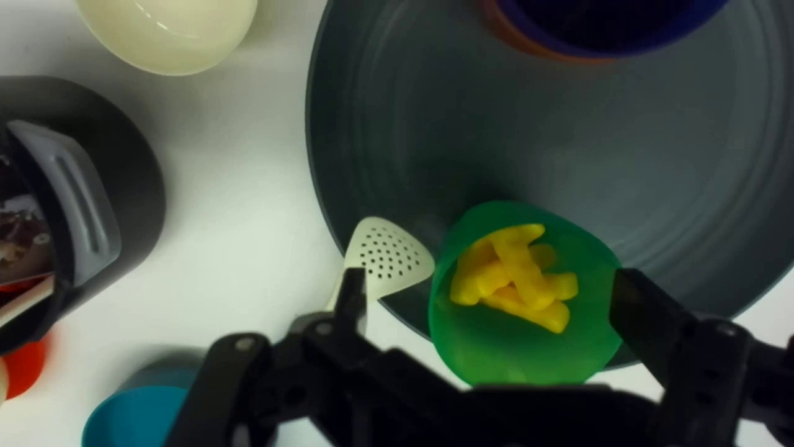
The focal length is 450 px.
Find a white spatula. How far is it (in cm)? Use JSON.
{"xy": [387, 258], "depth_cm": 20.8}
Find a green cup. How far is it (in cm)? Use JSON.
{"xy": [528, 359], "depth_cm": 20.9}
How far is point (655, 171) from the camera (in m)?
0.244
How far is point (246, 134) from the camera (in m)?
0.245
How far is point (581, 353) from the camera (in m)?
0.202
